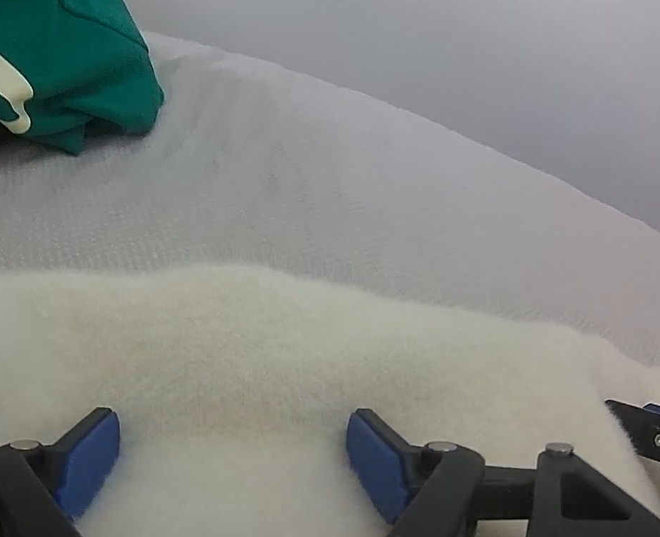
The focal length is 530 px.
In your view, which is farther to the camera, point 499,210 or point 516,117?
point 516,117

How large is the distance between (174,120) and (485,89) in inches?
52.06

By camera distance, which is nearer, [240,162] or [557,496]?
[557,496]

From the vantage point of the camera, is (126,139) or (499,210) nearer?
(126,139)

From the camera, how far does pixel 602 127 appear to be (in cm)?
159.0

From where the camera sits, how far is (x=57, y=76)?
0.32m

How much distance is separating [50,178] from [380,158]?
33.1 centimetres

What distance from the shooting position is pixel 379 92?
5.151 feet

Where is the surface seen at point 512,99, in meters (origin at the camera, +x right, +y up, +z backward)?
(0.599, 0.539, -1.562)

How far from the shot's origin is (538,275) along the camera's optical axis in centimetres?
44.8

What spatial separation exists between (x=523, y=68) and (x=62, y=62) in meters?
1.52

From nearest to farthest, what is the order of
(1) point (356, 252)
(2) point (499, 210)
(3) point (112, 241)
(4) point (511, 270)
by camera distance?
(3) point (112, 241) < (1) point (356, 252) < (4) point (511, 270) < (2) point (499, 210)

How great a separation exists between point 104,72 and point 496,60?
1.42m

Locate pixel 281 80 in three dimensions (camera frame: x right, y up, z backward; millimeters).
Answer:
(-58, 253, -677)

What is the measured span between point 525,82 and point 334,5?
638mm

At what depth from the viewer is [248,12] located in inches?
57.04

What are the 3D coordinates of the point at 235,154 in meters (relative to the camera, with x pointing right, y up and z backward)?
(-0.081, 0.101, -0.449)

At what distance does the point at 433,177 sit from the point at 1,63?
0.42 m

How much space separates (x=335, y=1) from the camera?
56.39 inches

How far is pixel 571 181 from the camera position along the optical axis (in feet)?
5.54

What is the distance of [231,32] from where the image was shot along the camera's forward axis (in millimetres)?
1479

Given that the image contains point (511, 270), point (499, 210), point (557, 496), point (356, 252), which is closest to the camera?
point (557, 496)

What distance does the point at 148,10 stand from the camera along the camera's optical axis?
1431 mm
